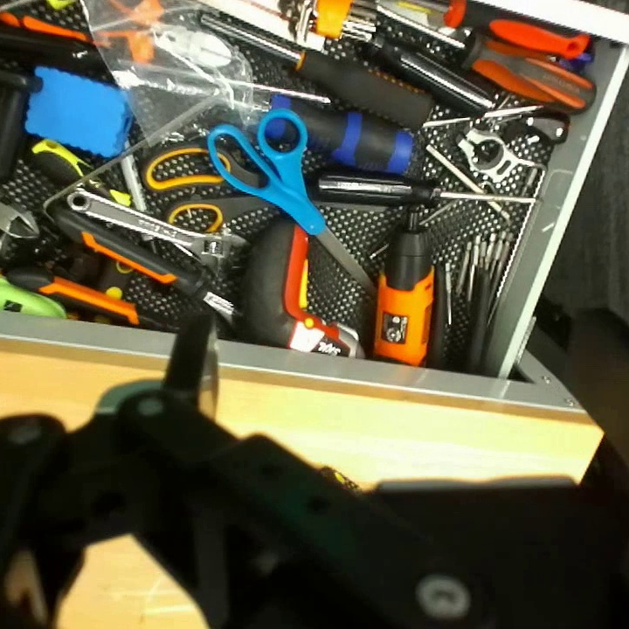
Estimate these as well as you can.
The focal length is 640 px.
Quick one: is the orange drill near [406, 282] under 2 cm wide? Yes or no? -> No
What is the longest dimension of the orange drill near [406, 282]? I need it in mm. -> I make the orange drill near [406, 282] about 136 mm.
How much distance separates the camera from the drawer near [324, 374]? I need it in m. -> About 0.532 m.
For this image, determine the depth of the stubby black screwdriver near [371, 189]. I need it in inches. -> 21.5 in, roughly.
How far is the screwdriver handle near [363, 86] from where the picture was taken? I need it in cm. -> Estimated at 51.1 cm.
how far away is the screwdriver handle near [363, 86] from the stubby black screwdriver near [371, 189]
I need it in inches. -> That's roughly 3.3 in.
